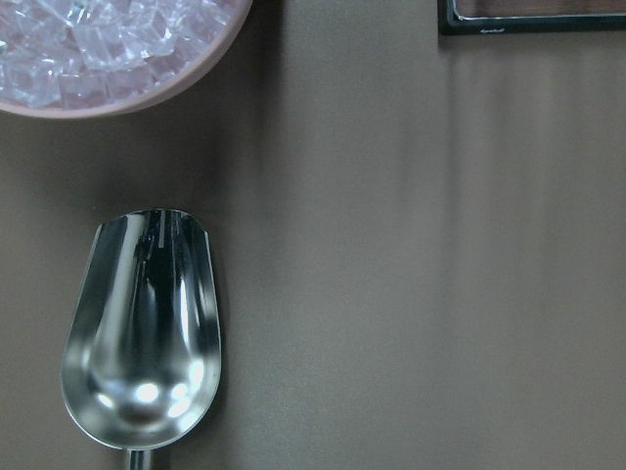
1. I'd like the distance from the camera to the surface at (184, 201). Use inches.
12.2 inches
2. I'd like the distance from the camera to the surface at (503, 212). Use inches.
12.6 inches
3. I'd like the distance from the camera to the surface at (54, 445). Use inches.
12.5 inches
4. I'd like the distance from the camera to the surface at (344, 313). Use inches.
12.6 inches
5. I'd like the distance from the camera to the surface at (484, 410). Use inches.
12.9 inches
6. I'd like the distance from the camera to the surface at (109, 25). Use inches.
9.4 inches
